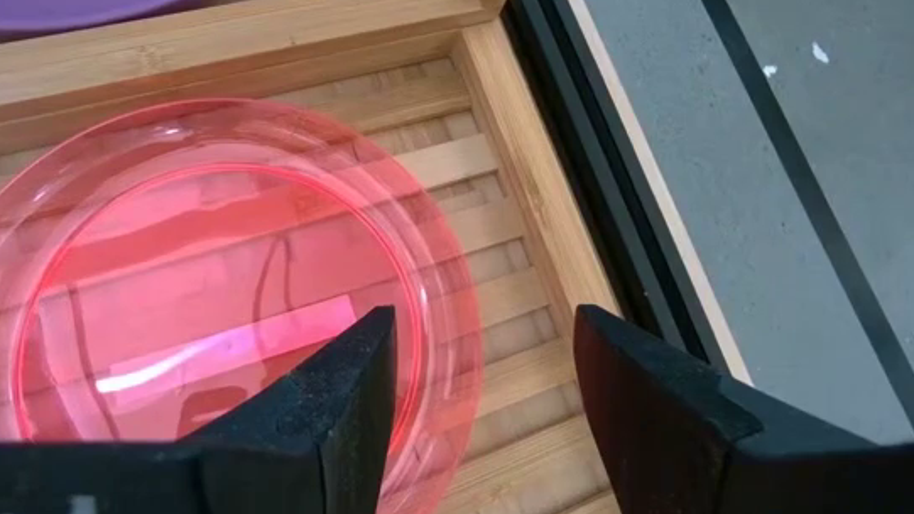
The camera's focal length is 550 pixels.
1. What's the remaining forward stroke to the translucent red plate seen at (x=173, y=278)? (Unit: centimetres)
Measured along the approach axis, the fingertips are short of the translucent red plate seen at (x=173, y=278) by 6.2 centimetres.
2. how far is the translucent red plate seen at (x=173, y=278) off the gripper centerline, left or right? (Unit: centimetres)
In the left-right direction, the translucent red plate seen at (x=173, y=278) is displaced from the claw by 9.7 centimetres to the left.
